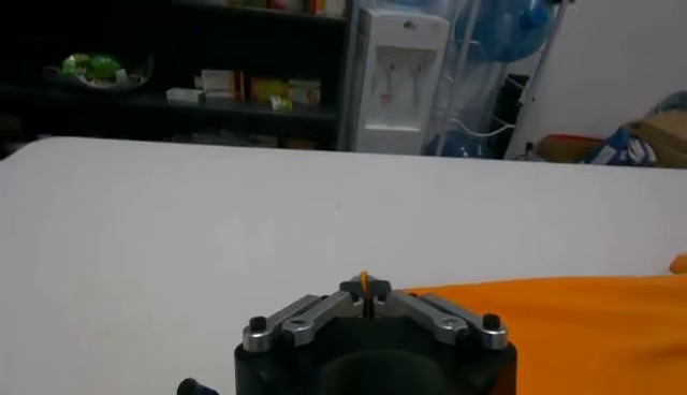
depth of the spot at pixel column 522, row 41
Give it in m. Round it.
About 1.24 metres.
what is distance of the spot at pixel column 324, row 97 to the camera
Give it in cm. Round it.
About 165 centimetres.
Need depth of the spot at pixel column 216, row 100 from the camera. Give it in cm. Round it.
About 151 centimetres.
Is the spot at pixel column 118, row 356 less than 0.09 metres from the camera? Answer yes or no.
No.
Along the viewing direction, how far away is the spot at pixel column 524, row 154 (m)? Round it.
About 1.94 metres.
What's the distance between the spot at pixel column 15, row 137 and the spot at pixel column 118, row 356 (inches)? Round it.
About 78 inches.
